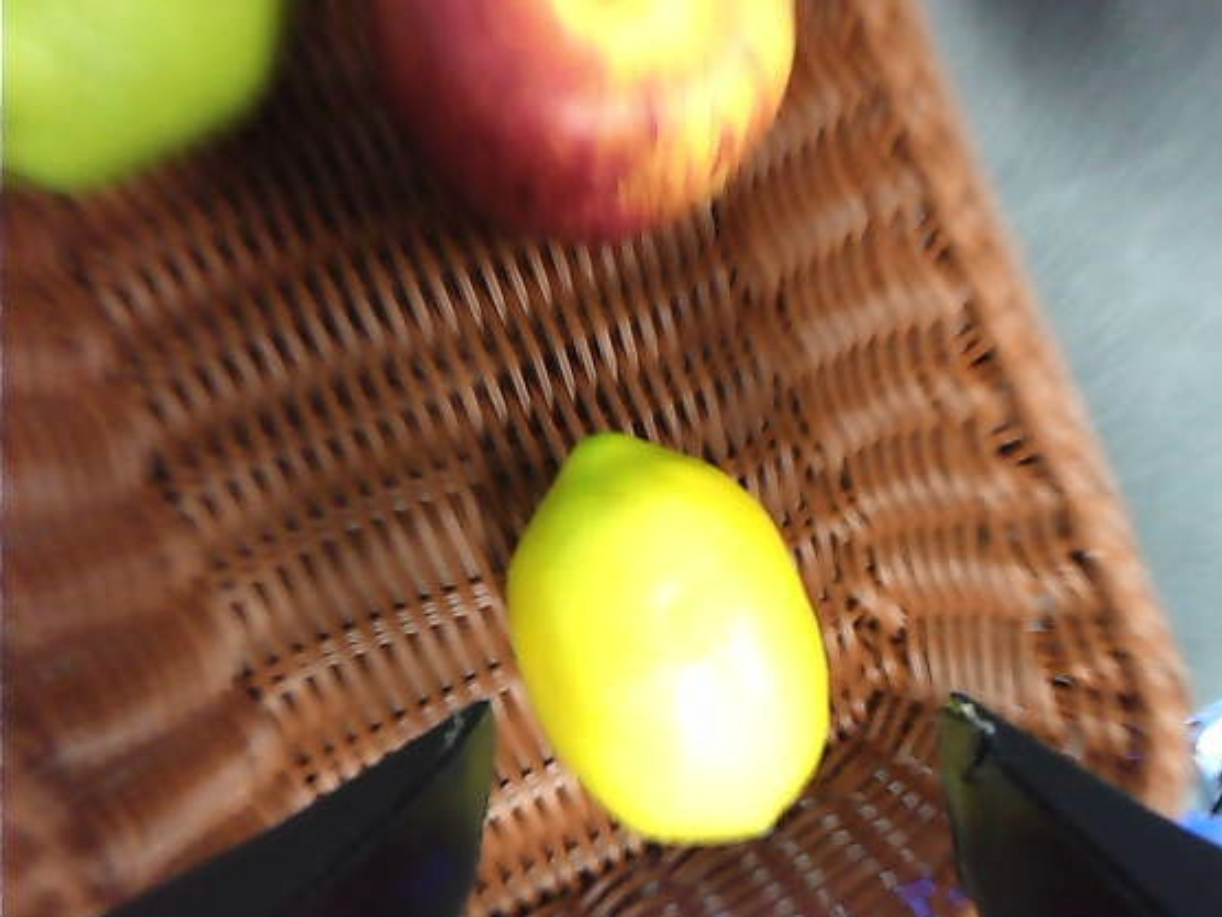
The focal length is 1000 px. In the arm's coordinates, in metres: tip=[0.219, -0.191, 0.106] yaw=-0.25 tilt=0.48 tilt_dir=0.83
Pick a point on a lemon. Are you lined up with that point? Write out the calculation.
Lemon: at (669, 636)
Going straight down, the gripper lands at: (660, 698)
Error right in the image: about 0.001 m
Error up in the image: about 0.011 m
Image right, in the arm's axes = (cos(yaw), sin(yaw)) = (cos(-0.25), sin(-0.25)) = (0.969, -0.247)
Image up, in the arm's axes = (-sin(yaw), cos(yaw)) = (0.247, 0.969)
Move = error right * image right + error up * image up = 0.001 * (0.969, -0.247) + 0.011 * (0.247, 0.969) = (0.004, 0.010) m
Goal = tip + move = (0.219, -0.191) + (0.004, 0.010) = (0.223, -0.181) m
Length of the move = sqrt(0.004^2 + 0.010^2) = 0.011 m
Lined up (within 0.02 m)? 0.011 < 0.02, so yes
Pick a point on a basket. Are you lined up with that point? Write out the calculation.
Basket: at (921, 443)
Going straight down, the gripper lands at: (660, 698)
Error right in the image: about 0.061 m
Error up in the image: about 0.050 m
Image right, in the arm's axes = (cos(yaw), sin(yaw)) = (cos(-0.25), sin(-0.25)) = (0.969, -0.247)
Image up, in the arm's axes = (-sin(yaw), cos(yaw)) = (0.247, 0.969)
Move = error right * image right + error up * image up = 0.061 * (0.969, -0.247) + 0.050 * (0.247, 0.969) = (0.071, 0.033) m
Goal = tip + move = (0.219, -0.191) + (0.071, 0.033) = (0.290, -0.158) m
Length of the move = sqrt(0.071^2 + 0.033^2) = 0.078 m
Lined up (within 0.02 m)? 0.078 >= 0.02, so no
